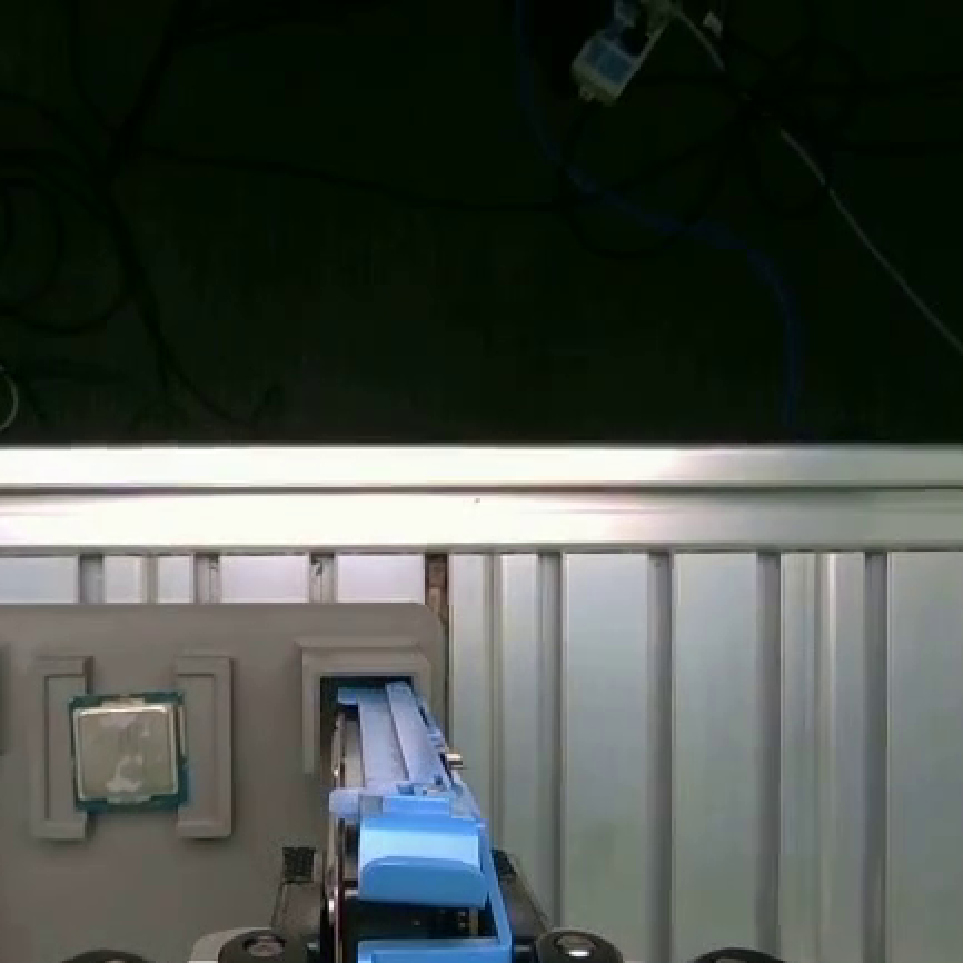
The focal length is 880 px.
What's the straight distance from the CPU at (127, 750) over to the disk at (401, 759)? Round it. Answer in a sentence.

The distance separating the CPU at (127, 750) and the disk at (401, 759) is roughly 14 centimeters.

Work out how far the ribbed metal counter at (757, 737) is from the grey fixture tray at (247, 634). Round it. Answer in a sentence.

The segment joining the ribbed metal counter at (757, 737) and the grey fixture tray at (247, 634) has a length of 18 centimeters.

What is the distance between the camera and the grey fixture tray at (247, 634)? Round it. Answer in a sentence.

Looking through the camera, the grey fixture tray at (247, 634) is about 29 centimeters away.

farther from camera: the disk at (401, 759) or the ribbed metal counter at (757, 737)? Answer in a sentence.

Of the disk at (401, 759) and the ribbed metal counter at (757, 737), the one with the larger depth is the ribbed metal counter.

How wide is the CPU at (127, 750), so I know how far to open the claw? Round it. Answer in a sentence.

The CPU at (127, 750) is approximately 4 centimeters in width.

